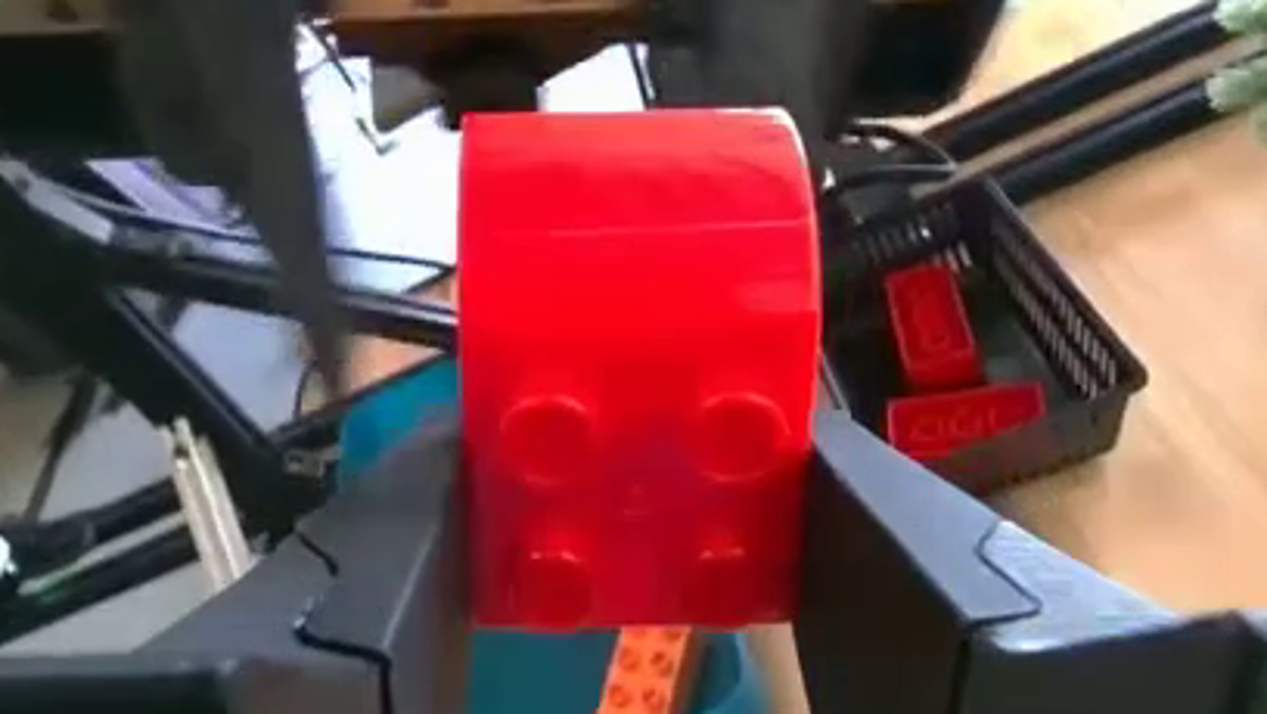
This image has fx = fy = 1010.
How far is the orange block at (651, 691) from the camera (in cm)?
43.6
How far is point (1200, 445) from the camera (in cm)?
40.2
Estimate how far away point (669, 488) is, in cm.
9.1
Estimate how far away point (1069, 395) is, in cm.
44.6
